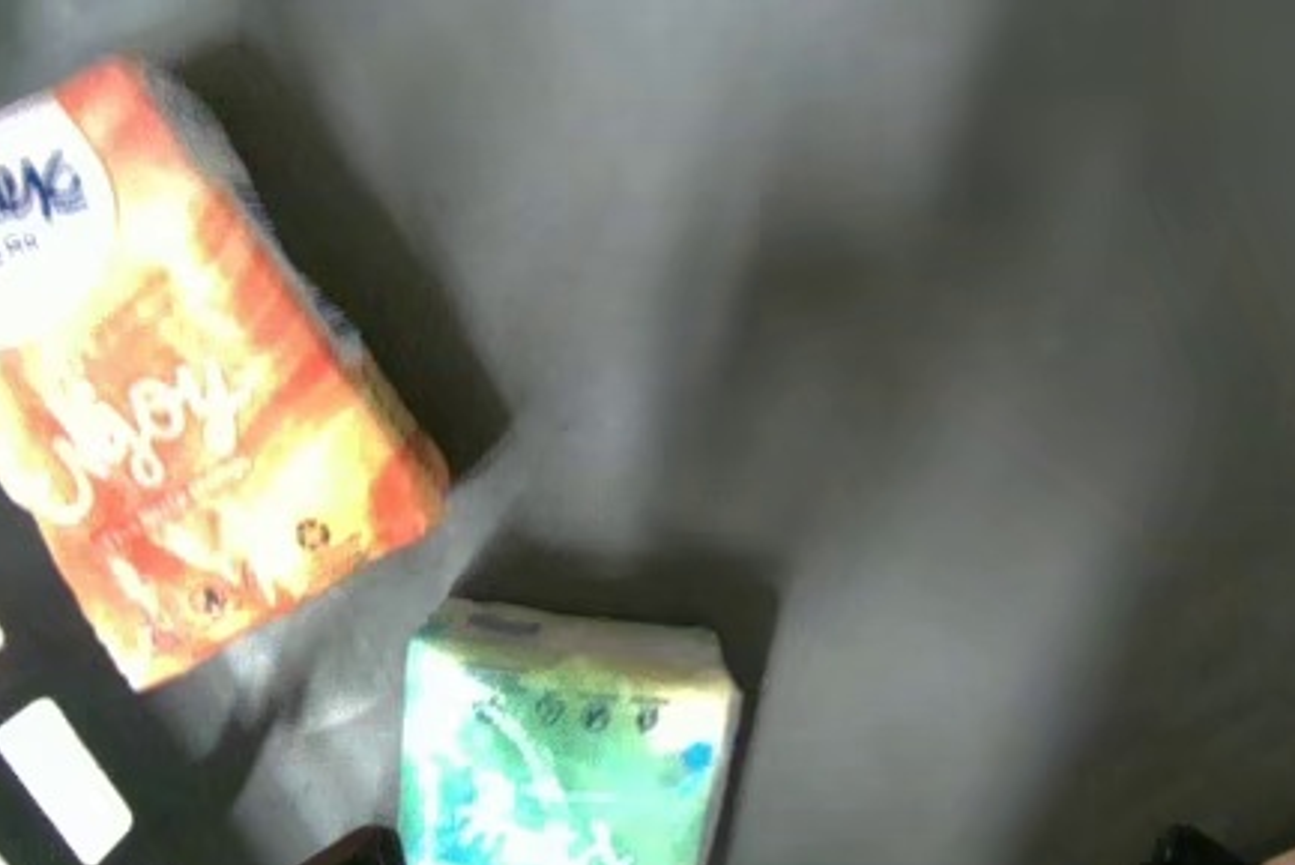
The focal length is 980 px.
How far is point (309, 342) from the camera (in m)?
0.14
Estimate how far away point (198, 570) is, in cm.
13.9
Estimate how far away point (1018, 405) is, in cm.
18.2
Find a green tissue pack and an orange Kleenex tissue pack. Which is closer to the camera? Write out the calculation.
Green tissue pack: at (569, 707), depth ≈ 15.6 cm
Orange Kleenex tissue pack: at (52, 279), depth ≈ 12.5 cm
Comparison: 12.5 < 15.6
Closer to the camera: orange Kleenex tissue pack
